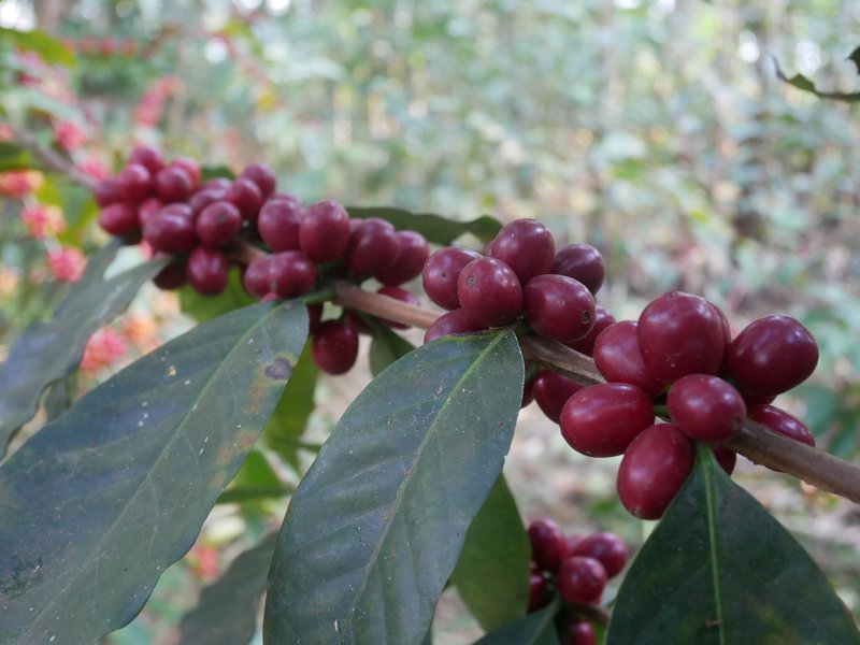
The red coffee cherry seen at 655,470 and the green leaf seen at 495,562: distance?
~6.8 centimeters

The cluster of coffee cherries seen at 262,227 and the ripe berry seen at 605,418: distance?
~9.7 centimeters

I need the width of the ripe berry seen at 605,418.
~1.1 centimeters

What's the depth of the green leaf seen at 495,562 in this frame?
~22.0 centimeters

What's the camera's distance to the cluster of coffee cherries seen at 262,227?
~22.9 centimeters

